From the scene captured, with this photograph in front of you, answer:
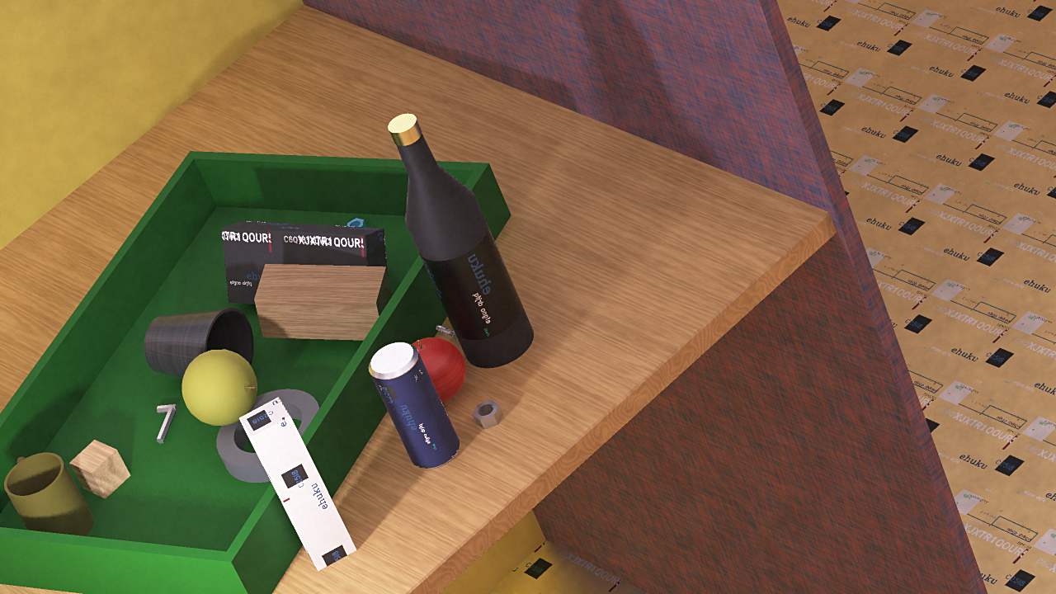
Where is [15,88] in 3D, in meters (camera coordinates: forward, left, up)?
(4.334, 0.589, 0.239)

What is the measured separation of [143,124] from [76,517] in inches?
27.87

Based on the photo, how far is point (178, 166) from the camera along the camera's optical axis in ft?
14.43

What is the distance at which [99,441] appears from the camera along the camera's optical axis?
397.7cm

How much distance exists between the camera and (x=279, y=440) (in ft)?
12.04

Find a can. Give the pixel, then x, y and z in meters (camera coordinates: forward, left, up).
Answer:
(414, 405), at (3.772, 0.113, -0.108)

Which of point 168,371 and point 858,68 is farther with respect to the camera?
point 858,68

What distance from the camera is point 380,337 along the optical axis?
3907 millimetres

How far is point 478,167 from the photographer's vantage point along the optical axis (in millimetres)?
4068

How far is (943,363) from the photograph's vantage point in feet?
16.85

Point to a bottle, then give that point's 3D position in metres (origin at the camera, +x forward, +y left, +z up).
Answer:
[460,255], at (3.829, 0.068, 0.042)

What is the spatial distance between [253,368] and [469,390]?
0.28 m

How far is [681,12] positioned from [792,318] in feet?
1.42

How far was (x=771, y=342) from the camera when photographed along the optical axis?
4.23 metres

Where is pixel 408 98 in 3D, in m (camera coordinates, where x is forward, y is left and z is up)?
(4.350, 0.137, 0.229)

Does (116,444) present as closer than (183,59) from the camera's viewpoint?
Yes

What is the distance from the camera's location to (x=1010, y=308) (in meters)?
5.18

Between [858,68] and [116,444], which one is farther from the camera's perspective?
[858,68]

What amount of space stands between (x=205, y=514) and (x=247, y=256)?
340mm
